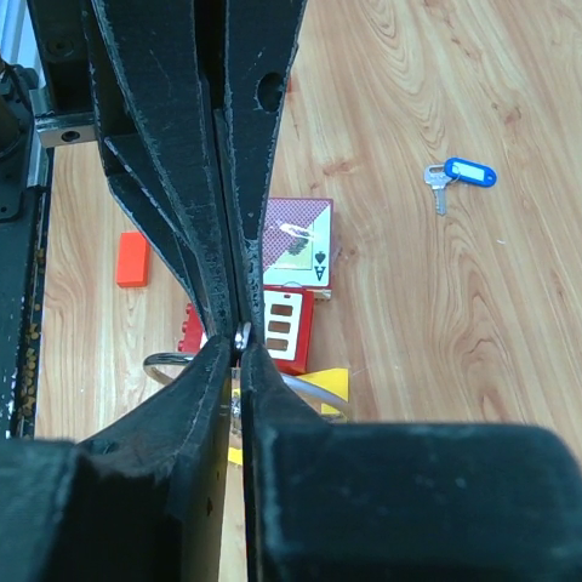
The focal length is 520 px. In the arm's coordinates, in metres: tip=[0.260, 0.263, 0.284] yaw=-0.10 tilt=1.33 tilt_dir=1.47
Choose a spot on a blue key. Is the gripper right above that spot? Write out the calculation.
Blue key: pixel (460, 176)
Going straight down, the gripper lands at: (265, 469)
Offset right in the image ≈ 0.183 m
Offset up in the image ≈ 0.253 m
Image right, in the arm's axes = (cos(yaw), sin(yaw)) = (cos(-0.10), sin(-0.10)) = (0.995, -0.100)
Image up, in the arm's axes = (-sin(yaw), cos(yaw)) = (0.100, 0.995)
Move = offset right × image right + offset up × image up = 0.183 × (0.995, -0.100) + 0.253 × (0.100, 0.995) = (0.207, 0.233) m
New position = tip + move = (0.260, 0.263) + (0.207, 0.233) = (0.467, 0.496) m
Length of the move = √(0.207² + 0.233²) = 0.312 m
Lined up (within 0.02 m)? 0.312 ≥ 0.02, so no
